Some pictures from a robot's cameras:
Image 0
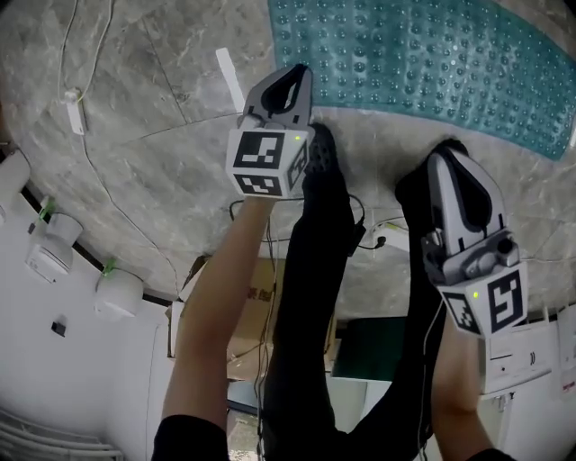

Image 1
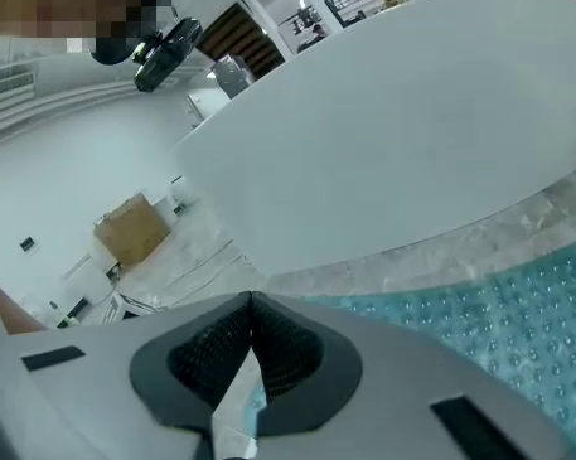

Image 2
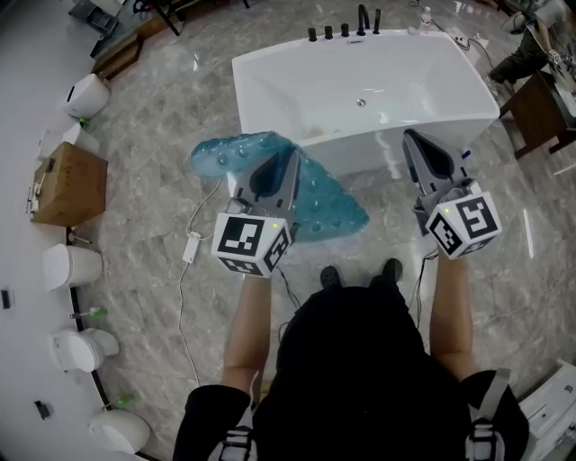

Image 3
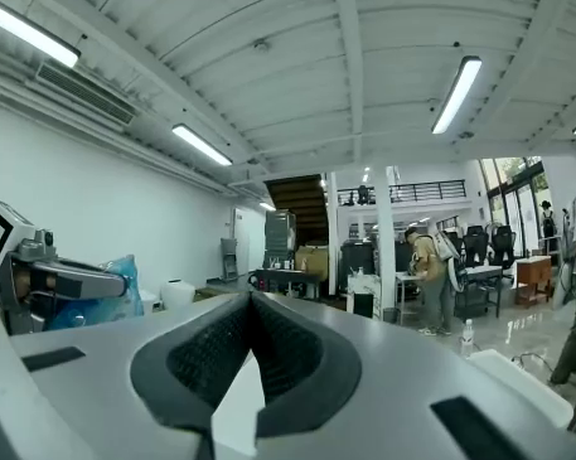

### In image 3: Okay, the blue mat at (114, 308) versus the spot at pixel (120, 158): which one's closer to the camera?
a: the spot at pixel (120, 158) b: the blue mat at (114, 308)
b

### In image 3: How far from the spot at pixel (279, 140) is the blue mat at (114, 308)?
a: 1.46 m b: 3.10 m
b

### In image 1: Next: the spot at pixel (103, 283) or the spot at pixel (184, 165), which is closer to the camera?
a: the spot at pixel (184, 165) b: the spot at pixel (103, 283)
a

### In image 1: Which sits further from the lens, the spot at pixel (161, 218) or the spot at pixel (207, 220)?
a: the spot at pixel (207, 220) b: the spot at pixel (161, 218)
b

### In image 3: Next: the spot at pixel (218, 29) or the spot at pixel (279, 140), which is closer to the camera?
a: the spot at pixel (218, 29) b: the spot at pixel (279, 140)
a

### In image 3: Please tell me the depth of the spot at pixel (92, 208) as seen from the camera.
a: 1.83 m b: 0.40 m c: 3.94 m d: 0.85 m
a

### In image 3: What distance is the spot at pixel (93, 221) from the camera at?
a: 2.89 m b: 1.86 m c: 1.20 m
b

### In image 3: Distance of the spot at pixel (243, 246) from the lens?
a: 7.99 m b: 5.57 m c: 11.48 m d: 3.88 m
b

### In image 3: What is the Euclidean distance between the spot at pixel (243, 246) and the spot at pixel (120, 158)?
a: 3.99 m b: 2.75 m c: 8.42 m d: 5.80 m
a

